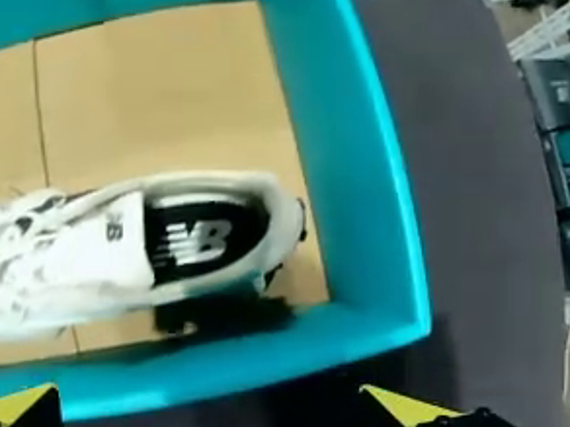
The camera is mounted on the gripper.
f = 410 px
distance camera to point (426,116):
39.0 cm
the white shoe seen at (96,252)–point (38,418) distance:
12.9 cm
depth reading for point (438,28):
41.3 cm
